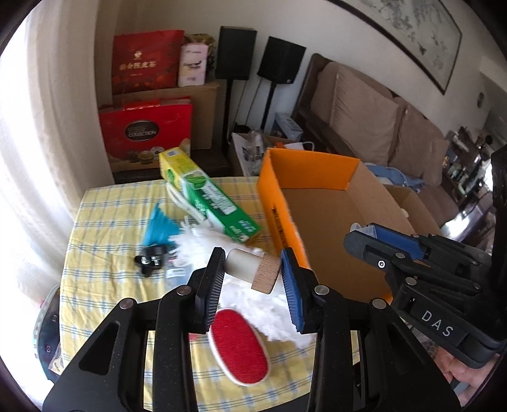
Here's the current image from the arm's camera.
- From the green toothpaste box located at x=178, y=169 to the cardboard box located at x=314, y=195: what is the 3D move in camera-relative left/right, up/down and forward/back?
(A) left by 26.3 centimeters, up by 3.9 centimeters, forward by 11.1 centimeters
(B) left by 26.3 centimeters, down by 3.9 centimeters, forward by 11.1 centimeters
(C) right by 26.3 centimeters, down by 3.9 centimeters, forward by 11.1 centimeters
(D) right by 26.3 centimeters, up by 3.9 centimeters, forward by 11.1 centimeters
- C
- Someone wants to drag the white fluffy duster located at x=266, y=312 to the green toothpaste box located at x=178, y=169. Do they drag it right or left in the picture?
(A) left
(B) right
- A
- If the robot picked up the white fluffy duster and carried it over to the green toothpaste box located at x=178, y=169, would it move up or down in the image?
(A) down
(B) up
- B
